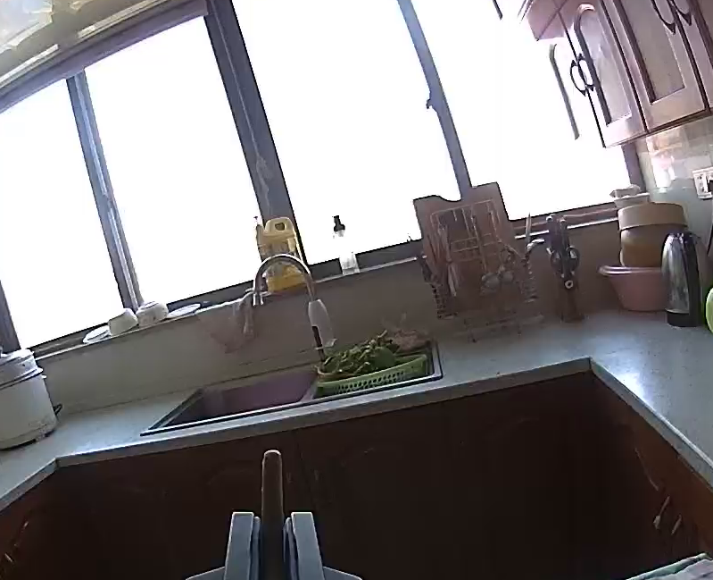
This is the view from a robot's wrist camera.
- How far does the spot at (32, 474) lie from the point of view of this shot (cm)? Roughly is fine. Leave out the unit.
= 120
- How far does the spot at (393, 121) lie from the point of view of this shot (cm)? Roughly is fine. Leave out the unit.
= 188
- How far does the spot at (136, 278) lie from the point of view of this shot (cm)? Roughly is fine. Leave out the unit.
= 205
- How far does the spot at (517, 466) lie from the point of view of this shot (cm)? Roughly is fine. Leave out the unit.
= 119
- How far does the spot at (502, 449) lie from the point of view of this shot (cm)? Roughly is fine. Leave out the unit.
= 119
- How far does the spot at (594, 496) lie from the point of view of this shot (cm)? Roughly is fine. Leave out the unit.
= 117
